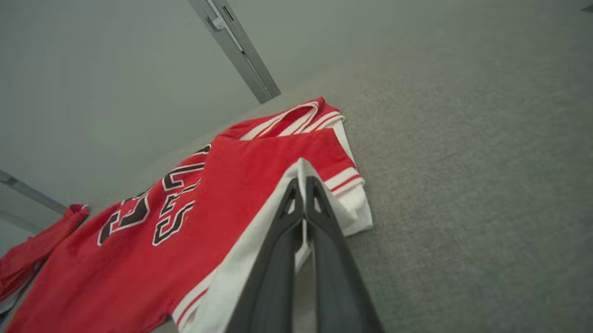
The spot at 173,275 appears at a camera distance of 18 centimetres.
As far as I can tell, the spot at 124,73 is 57 centimetres from the camera.
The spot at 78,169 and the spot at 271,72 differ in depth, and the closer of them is the spot at 271,72.
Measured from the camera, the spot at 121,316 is 18 centimetres away.
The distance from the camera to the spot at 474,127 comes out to 16 centimetres.
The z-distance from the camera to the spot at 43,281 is 23 centimetres.
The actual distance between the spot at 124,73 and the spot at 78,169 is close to 41 centimetres.
